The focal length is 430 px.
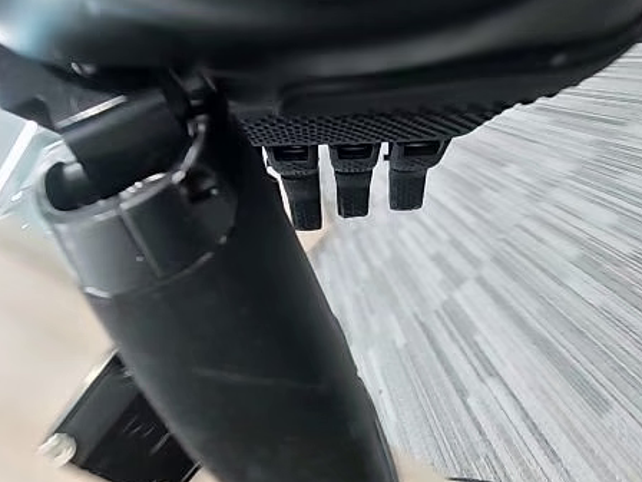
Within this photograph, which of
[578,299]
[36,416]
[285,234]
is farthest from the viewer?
[578,299]

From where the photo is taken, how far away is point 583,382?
2.654ft

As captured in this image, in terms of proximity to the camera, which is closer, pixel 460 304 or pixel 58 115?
pixel 58 115

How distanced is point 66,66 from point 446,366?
1099mm

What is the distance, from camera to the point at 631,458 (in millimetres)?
684

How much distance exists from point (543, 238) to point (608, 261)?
0.16 metres

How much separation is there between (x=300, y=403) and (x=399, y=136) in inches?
2.08

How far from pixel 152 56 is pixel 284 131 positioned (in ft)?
0.10

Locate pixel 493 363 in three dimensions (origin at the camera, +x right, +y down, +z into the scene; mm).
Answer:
(377, 269, 962)

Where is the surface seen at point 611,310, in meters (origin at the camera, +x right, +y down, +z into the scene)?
(0.551, 0.133, 0.849)

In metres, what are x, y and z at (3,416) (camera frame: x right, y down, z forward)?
(-0.115, 0.064, 0.152)

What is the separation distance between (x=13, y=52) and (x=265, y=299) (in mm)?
43

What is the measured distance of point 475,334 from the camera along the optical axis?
1.04m

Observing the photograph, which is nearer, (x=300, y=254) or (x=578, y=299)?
(x=300, y=254)

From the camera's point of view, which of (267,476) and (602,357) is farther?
(602,357)

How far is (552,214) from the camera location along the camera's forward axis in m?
1.08

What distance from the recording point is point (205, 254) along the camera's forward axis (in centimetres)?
5.6

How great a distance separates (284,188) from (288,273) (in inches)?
2.73

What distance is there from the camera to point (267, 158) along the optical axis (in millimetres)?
109

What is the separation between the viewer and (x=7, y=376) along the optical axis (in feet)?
0.50

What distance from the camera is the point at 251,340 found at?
62 millimetres

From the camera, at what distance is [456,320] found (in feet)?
3.63

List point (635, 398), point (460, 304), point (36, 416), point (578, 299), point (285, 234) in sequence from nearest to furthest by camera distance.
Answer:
point (285, 234) < point (36, 416) < point (635, 398) < point (578, 299) < point (460, 304)
